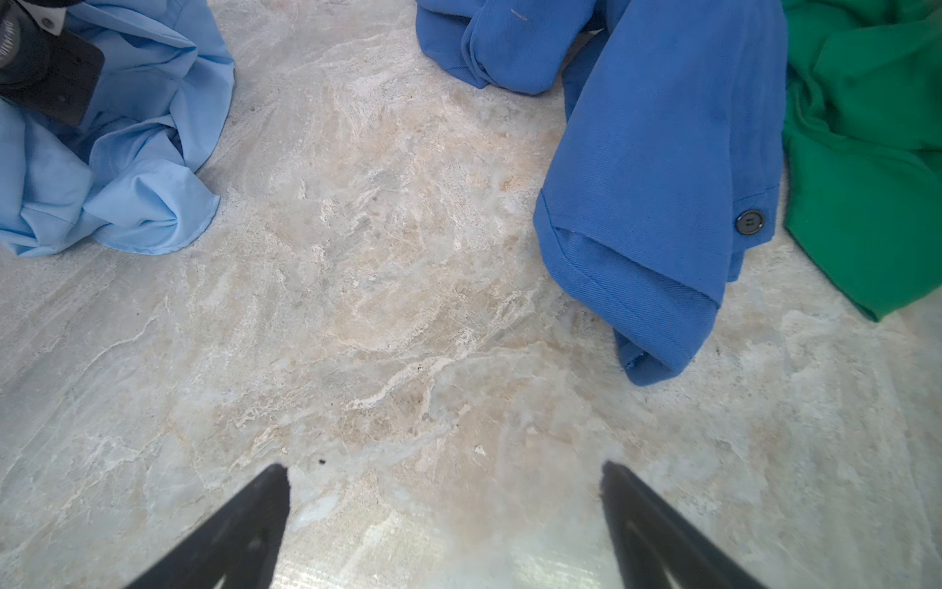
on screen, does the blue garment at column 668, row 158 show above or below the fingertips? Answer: above
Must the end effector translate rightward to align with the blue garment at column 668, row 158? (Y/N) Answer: Y
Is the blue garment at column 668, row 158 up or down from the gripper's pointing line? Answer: up
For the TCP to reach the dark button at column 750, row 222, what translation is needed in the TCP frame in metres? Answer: right by 0.252, up by 0.012 and forward by 0.206
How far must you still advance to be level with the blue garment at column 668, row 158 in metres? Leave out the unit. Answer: 0.179
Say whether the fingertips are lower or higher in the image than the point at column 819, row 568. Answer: higher
